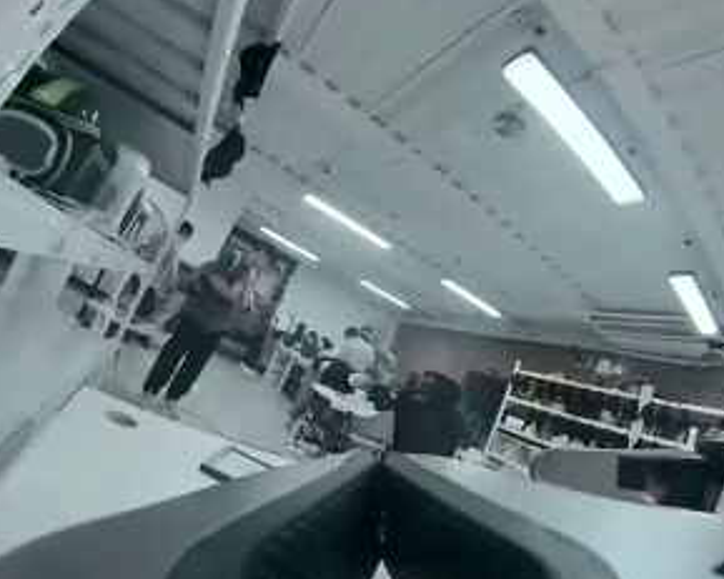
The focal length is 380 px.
Looking through the camera, pixel <176, 404> is about 3.0 m away.
Pixel <251, 339> lies at roughly 4.7 m from the camera.
Looking through the camera, pixel <507, 412> is about 4.5 m away.
